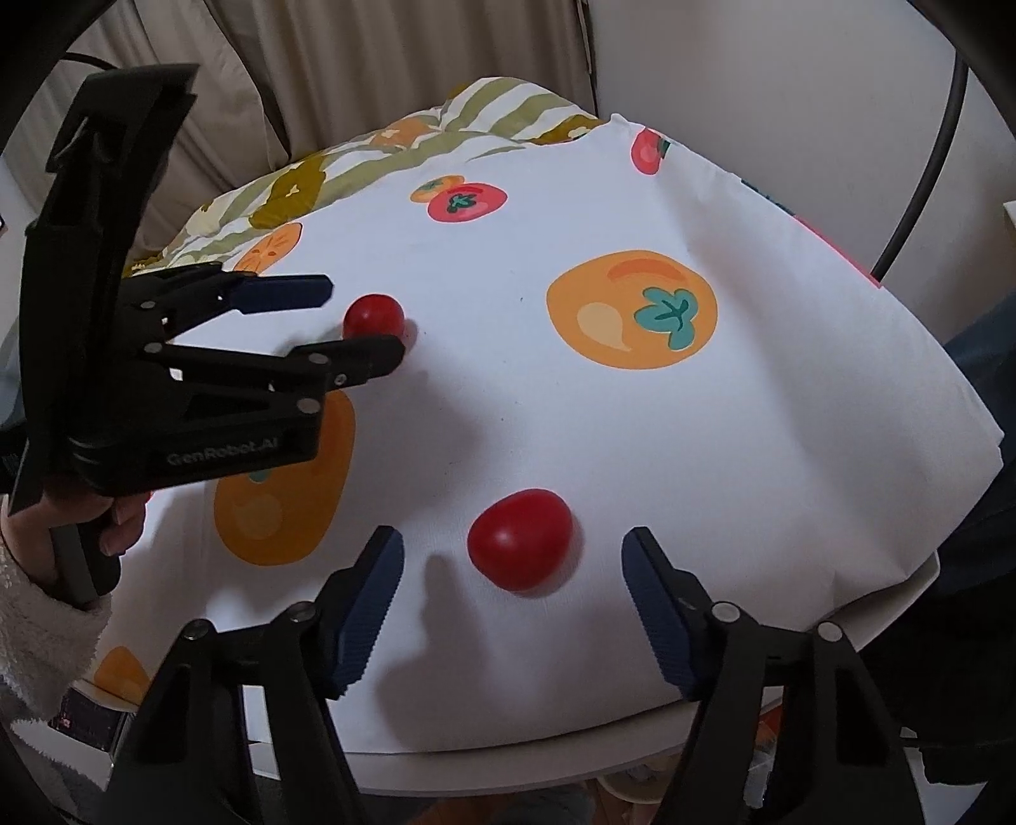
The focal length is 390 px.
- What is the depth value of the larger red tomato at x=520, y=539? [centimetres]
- 11.4 centimetres.
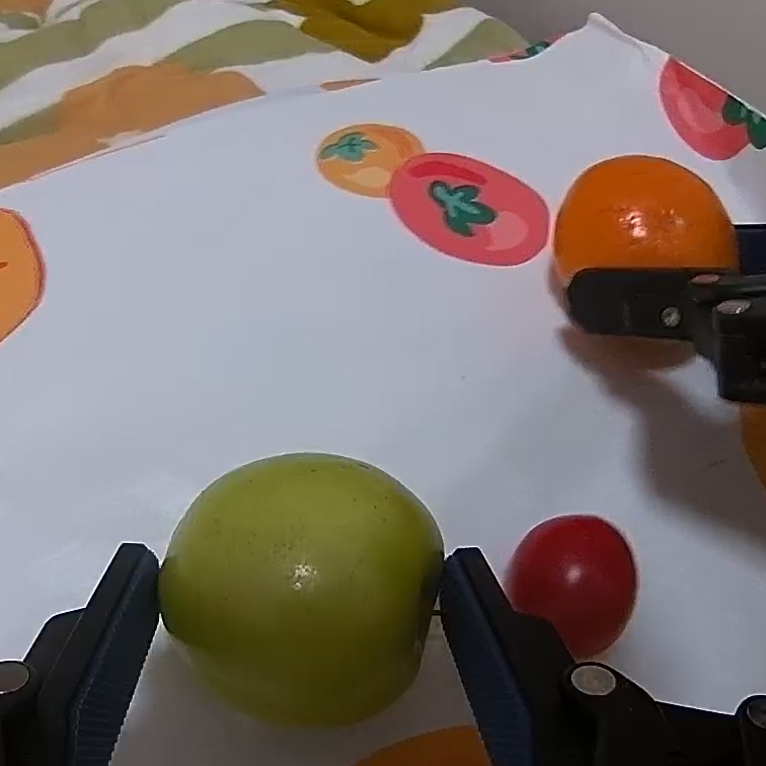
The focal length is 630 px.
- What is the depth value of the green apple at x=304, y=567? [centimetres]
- 10.3 centimetres.
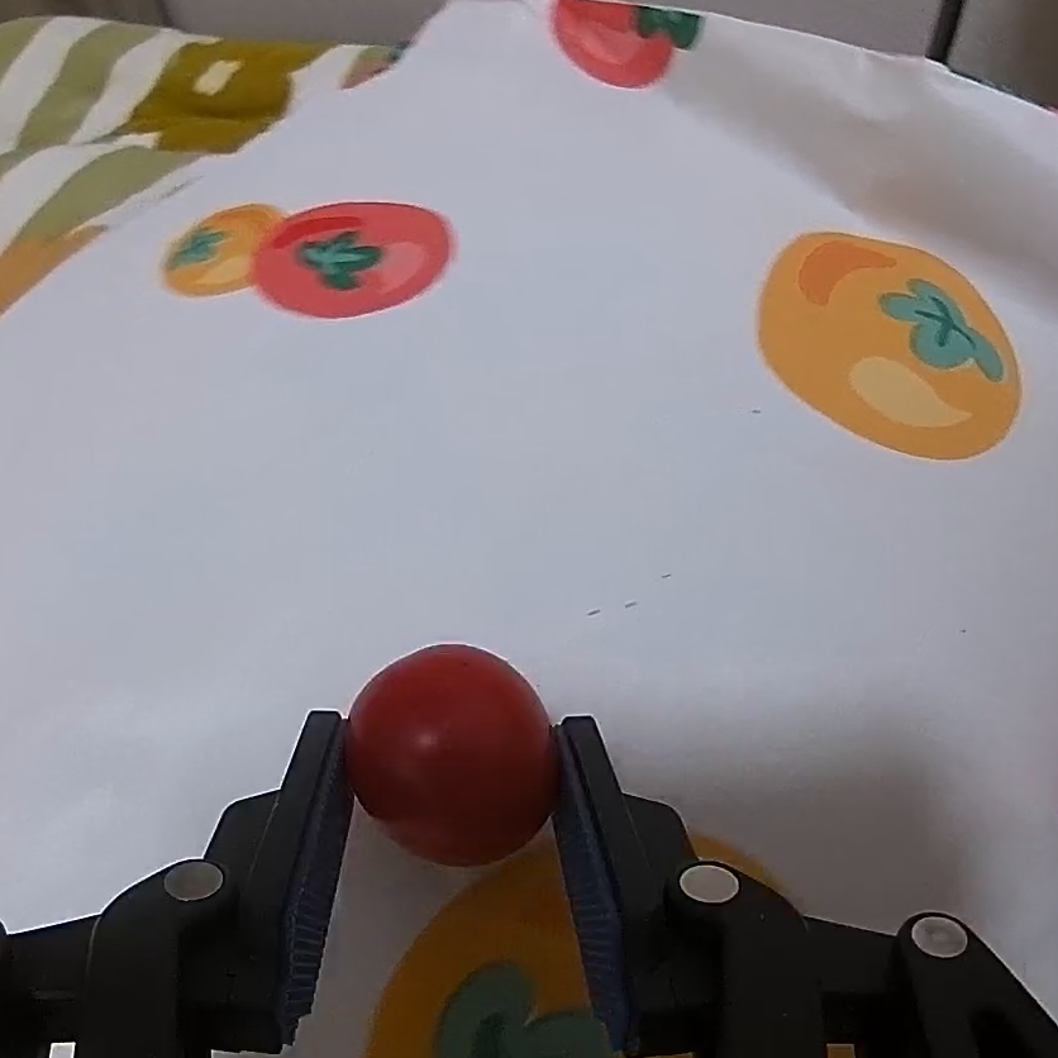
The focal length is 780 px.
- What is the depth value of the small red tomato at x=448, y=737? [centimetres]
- 10.4 centimetres.
